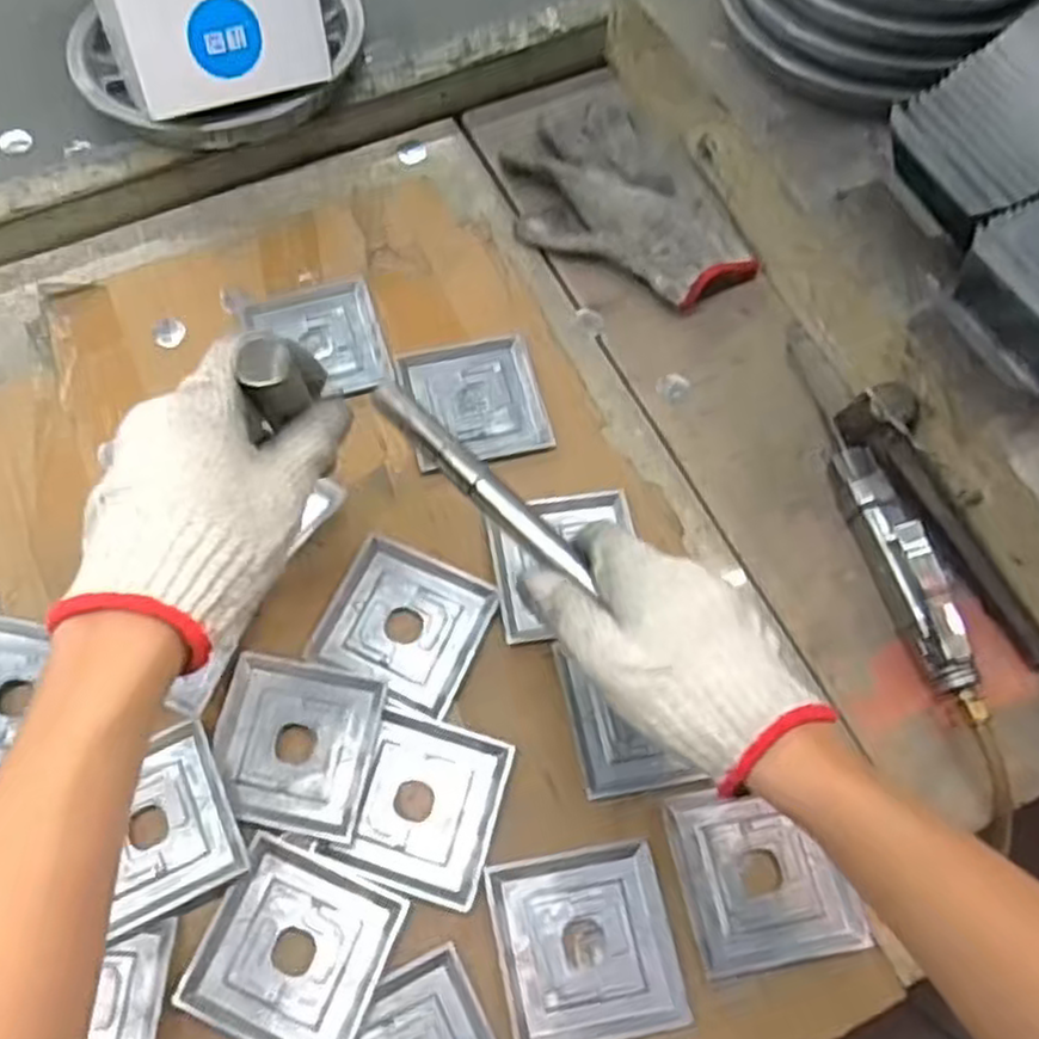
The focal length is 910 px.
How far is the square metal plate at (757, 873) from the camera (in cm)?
48.0
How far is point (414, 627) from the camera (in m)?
0.537
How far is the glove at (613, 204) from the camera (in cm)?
66.7
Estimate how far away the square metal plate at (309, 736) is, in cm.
50.7
